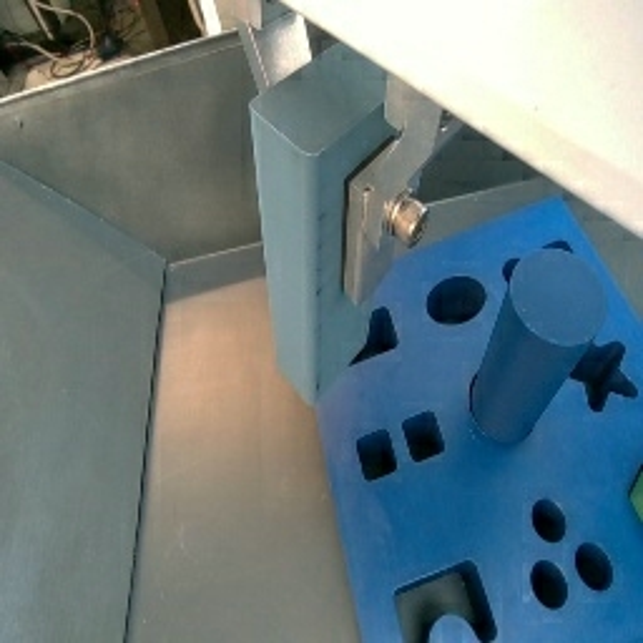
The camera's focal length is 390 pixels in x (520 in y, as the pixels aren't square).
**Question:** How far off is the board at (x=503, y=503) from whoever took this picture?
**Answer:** 23.7 cm from the camera.

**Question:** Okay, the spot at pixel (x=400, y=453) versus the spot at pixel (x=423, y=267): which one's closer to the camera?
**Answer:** The spot at pixel (x=400, y=453), by the look of it.

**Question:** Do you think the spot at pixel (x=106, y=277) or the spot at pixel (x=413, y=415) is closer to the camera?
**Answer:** The spot at pixel (x=413, y=415) is closer to the camera.

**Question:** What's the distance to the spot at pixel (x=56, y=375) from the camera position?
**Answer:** I'd estimate 31.4 cm.

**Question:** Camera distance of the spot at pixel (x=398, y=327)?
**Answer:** The spot at pixel (x=398, y=327) sits about 29.5 cm away.

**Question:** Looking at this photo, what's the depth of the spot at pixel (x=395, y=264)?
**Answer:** Approximately 31.8 cm.

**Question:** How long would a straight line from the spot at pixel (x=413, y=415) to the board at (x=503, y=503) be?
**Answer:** Straight line: 6.7 cm.

